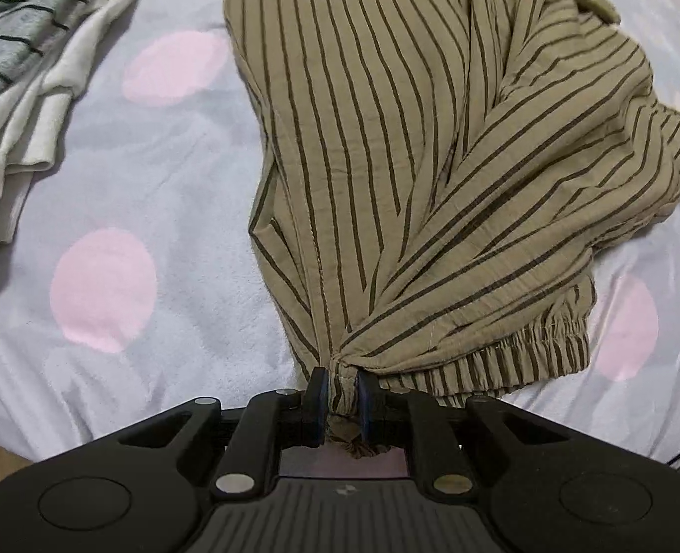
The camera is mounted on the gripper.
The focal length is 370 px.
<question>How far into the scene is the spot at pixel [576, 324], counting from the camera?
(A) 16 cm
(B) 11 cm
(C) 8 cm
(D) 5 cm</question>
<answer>(A) 16 cm</answer>
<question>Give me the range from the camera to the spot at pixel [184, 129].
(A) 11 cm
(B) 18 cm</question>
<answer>(B) 18 cm</answer>
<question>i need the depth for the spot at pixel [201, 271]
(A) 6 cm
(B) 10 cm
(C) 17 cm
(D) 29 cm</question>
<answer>(C) 17 cm</answer>
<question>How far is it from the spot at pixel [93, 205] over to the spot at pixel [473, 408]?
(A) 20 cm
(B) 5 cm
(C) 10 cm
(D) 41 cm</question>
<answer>(A) 20 cm</answer>
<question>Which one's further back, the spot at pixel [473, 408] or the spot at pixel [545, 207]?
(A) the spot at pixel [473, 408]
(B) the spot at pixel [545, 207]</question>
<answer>(B) the spot at pixel [545, 207]</answer>
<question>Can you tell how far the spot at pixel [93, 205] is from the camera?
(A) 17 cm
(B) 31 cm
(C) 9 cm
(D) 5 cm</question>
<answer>(A) 17 cm</answer>
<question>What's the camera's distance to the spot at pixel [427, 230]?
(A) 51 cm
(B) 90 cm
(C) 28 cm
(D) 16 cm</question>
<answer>(D) 16 cm</answer>
